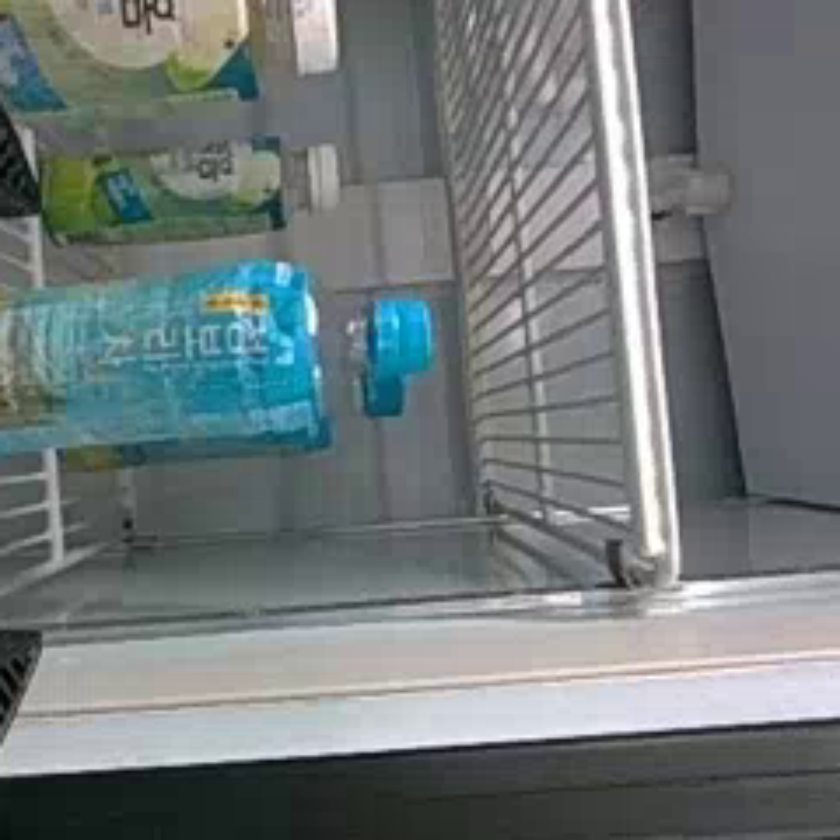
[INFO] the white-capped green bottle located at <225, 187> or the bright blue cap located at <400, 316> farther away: the white-capped green bottle
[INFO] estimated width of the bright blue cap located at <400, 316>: 2.3 centimeters
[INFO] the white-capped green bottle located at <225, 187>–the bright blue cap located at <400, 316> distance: 19.3 centimeters
